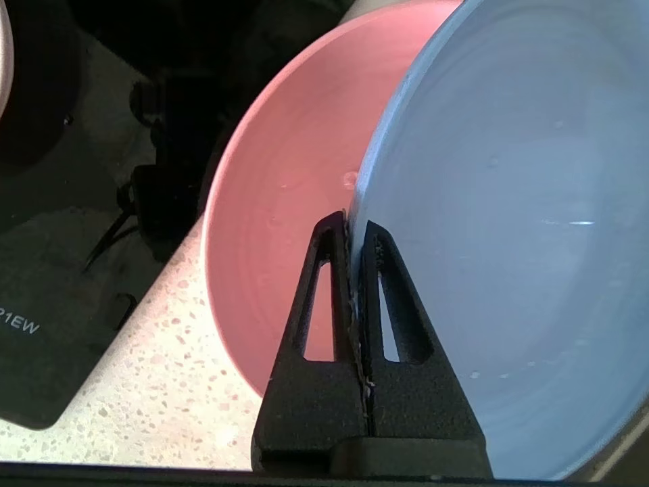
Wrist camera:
The estimated depth of the spot at pixel (282, 141) from the camera is 17.2 cm.
Measured from the camera, the grey-blue plate at (540, 223) is 18.1 cm away.
The distance between the camera and the spot at pixel (273, 266) comes out to 18.6 cm.
Measured from the camera, the salmon-pink plate at (276, 223) is 18.3 cm away.
The depth of the spot at pixel (61, 363) is 18.1 cm.
The distance between the lens and the spot at pixel (441, 299) is 17.0 cm.
